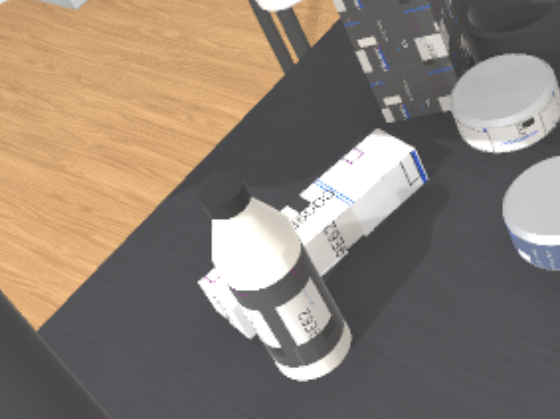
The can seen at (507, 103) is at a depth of 91.5 cm.
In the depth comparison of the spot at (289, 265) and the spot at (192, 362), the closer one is the spot at (289, 265).
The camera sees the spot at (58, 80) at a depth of 289.9 cm.
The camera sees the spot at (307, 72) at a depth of 110.5 cm.
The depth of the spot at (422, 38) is 94.0 cm.
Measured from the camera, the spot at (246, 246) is 77.2 cm away.
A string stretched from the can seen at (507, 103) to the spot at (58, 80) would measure 211.3 cm.
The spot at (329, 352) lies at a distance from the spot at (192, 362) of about 11.8 cm.
